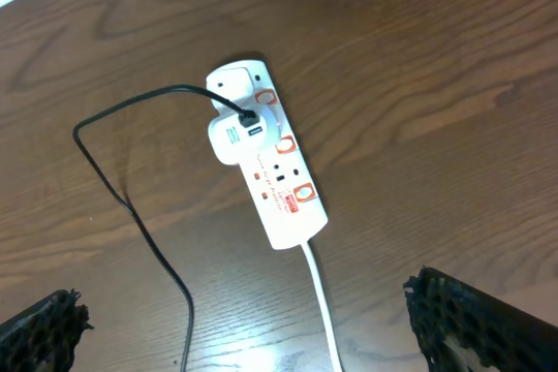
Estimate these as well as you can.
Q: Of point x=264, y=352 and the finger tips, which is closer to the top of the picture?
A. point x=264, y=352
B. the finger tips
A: B
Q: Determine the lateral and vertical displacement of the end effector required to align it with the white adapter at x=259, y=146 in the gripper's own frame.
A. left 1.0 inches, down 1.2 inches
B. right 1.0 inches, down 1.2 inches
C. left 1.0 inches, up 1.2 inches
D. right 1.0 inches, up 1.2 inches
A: B
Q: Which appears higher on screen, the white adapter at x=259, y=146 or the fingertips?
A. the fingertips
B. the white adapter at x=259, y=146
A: B
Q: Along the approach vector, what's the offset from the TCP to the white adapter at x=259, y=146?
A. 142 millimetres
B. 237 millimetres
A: B
